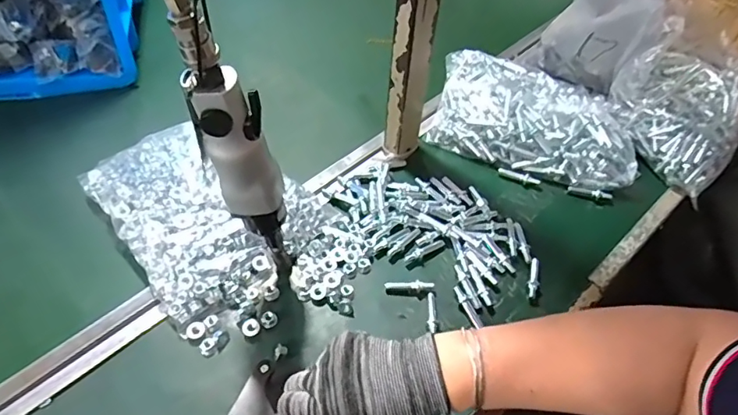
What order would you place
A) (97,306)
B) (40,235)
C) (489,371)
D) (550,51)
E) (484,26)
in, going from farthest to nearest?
(484,26)
(550,51)
(40,235)
(97,306)
(489,371)

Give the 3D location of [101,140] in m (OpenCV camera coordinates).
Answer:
(-0.337, -0.085, 0.648)

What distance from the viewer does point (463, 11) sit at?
3.576 feet

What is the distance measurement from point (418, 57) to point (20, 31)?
1.740 ft

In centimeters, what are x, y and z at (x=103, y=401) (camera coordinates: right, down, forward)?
(-23.9, 17.4, 46.3)

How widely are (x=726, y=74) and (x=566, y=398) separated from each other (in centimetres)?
51.8

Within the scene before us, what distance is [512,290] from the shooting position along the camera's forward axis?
54.6 centimetres

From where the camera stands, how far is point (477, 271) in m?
0.550

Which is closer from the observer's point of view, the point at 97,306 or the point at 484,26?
the point at 97,306

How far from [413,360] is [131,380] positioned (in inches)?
10.76

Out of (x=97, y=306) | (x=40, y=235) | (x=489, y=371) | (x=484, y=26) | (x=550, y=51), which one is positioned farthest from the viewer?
(x=484, y=26)

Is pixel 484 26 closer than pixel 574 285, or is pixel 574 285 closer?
pixel 574 285

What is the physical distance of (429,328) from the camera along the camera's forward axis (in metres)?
0.511

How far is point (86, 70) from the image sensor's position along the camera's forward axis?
698 millimetres

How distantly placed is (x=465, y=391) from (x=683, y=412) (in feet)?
0.505

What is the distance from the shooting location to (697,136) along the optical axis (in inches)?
24.42

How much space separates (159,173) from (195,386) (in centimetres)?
24.1

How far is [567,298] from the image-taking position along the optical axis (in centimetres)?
54.1

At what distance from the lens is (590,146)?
2.060ft

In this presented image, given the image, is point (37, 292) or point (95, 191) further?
point (95, 191)

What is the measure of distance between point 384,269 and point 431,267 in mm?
51

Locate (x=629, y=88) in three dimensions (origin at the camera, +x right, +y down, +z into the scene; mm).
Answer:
(325, -149, 644)

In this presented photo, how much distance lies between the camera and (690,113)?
636 millimetres
